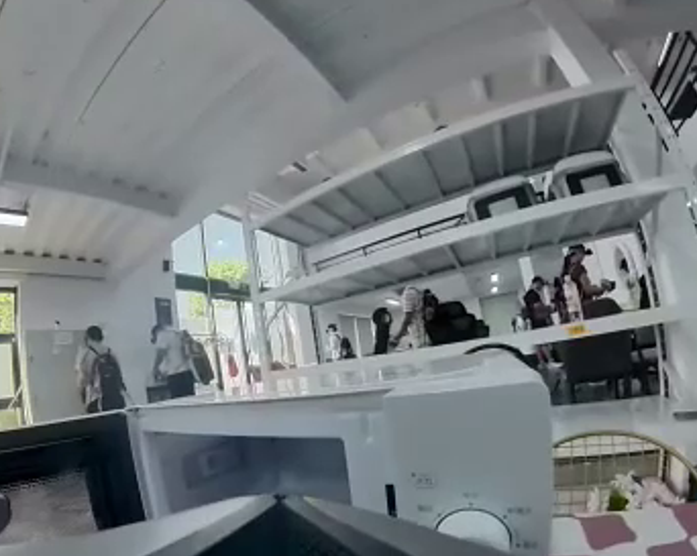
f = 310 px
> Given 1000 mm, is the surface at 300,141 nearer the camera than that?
no
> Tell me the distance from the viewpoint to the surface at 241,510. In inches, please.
2.8 in
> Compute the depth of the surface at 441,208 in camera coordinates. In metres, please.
1.845 m
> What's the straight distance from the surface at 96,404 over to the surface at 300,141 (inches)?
121.8 in
